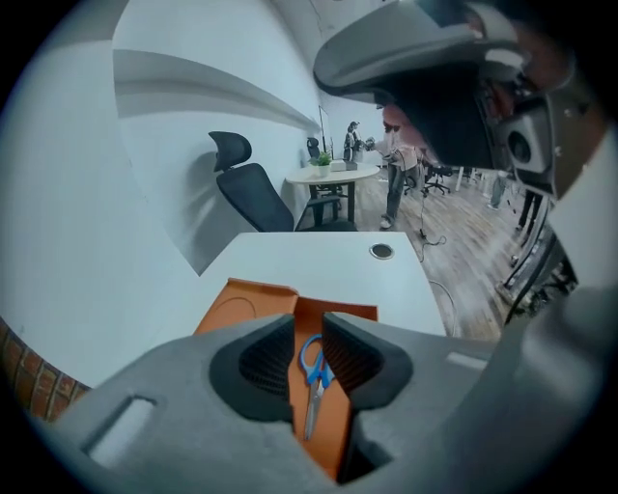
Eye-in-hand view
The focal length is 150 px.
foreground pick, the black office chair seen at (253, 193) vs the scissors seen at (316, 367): scissors
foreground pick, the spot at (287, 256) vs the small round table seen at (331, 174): spot at (287, 256)
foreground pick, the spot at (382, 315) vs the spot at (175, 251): spot at (382, 315)
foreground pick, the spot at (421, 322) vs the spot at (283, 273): spot at (421, 322)
